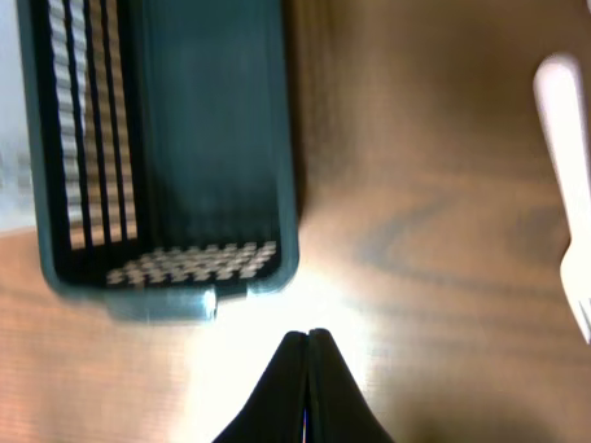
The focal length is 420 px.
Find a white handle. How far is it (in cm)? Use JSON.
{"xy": [557, 88], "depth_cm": 24.1}
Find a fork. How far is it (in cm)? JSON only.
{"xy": [586, 268], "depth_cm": 24.4}
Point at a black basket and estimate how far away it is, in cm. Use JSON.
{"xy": [154, 49], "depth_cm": 28.1}
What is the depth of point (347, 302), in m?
0.270
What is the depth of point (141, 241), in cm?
27.3
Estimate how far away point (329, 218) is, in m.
0.269
